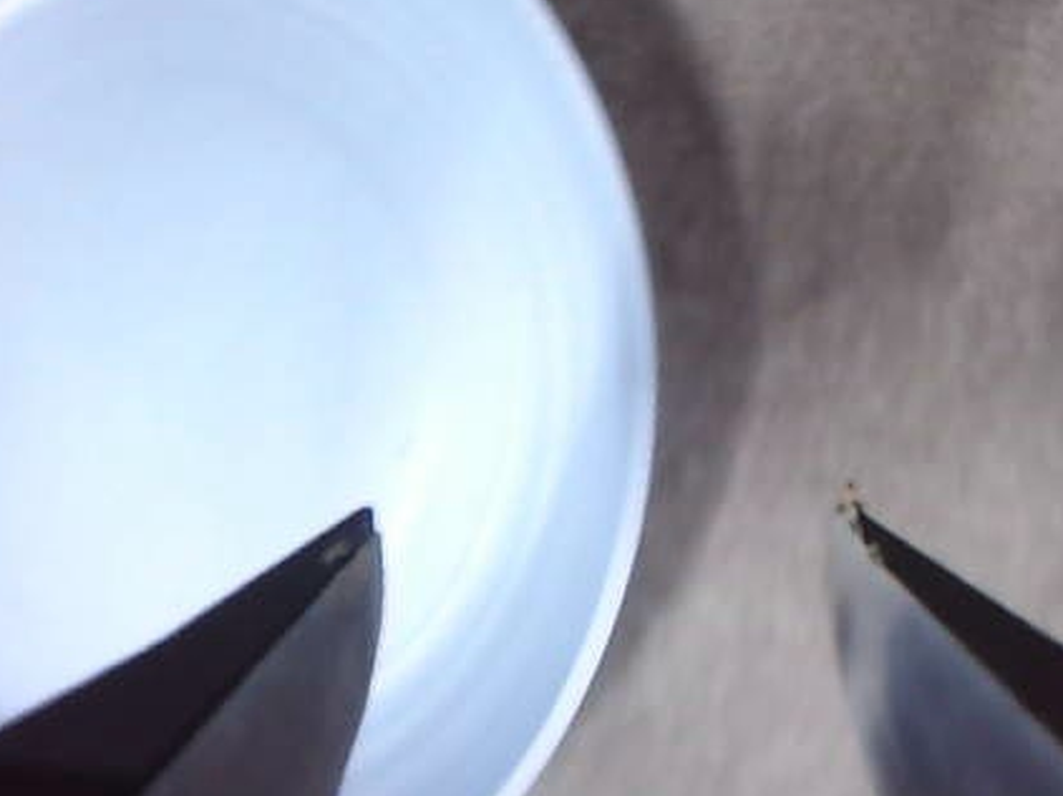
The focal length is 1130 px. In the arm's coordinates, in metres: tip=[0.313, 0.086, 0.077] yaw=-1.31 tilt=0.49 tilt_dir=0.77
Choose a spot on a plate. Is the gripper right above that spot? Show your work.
Plate: pixel (215, 220)
Going straight down, the gripper lands at: (713, 520)
Gap right in the image: about -0.093 m
Gap up in the image: about 0.052 m
Image right, in the arm's axes = (cos(yaw), sin(yaw)) = (cos(-1.31), sin(-1.31)) = (0.258, -0.966)
Image up, in the arm's axes = (-sin(yaw), cos(yaw)) = (0.966, 0.258)
Move = gap right * image right + gap up * image up = -0.093 * (0.258, -0.966) + 0.052 * (0.966, 0.258) = (0.026, 0.103) m
New position = tip + move = (0.313, 0.086) + (0.026, 0.103) = (0.339, 0.189) m
Distance to move = sqrt(0.026^2 + 0.103^2) = 0.106 m
Lined up (within 0.02 m)? 0.106 >= 0.02, so no
